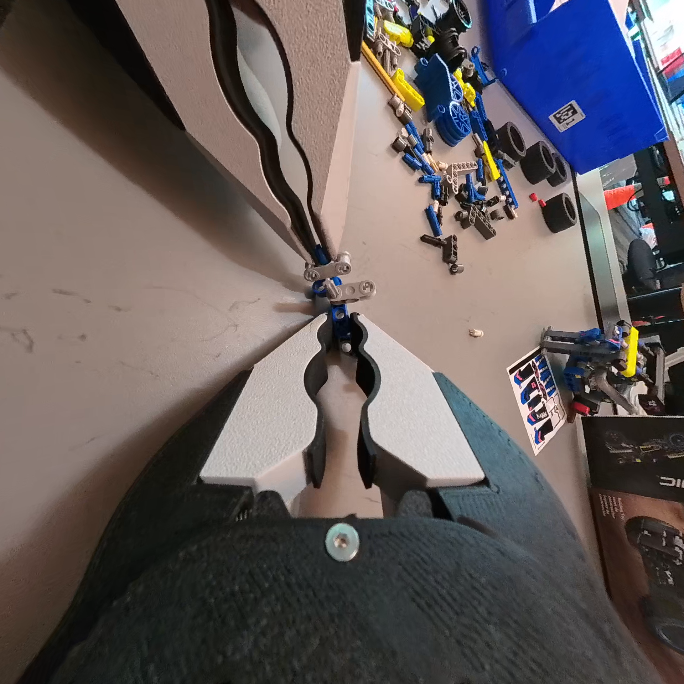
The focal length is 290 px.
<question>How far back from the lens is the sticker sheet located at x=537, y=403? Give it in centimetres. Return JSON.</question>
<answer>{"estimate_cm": 26.5}</answer>
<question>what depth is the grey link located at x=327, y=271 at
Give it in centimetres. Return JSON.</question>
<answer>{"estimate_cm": 13.2}</answer>
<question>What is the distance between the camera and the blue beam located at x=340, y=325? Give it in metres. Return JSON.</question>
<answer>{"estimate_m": 0.143}</answer>
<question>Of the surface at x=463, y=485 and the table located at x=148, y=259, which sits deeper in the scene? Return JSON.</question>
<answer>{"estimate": "table located at x=148, y=259"}</answer>
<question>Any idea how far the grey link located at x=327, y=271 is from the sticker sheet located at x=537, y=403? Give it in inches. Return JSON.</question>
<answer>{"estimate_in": 9.7}</answer>
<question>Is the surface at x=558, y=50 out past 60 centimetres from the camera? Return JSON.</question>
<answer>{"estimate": false}</answer>
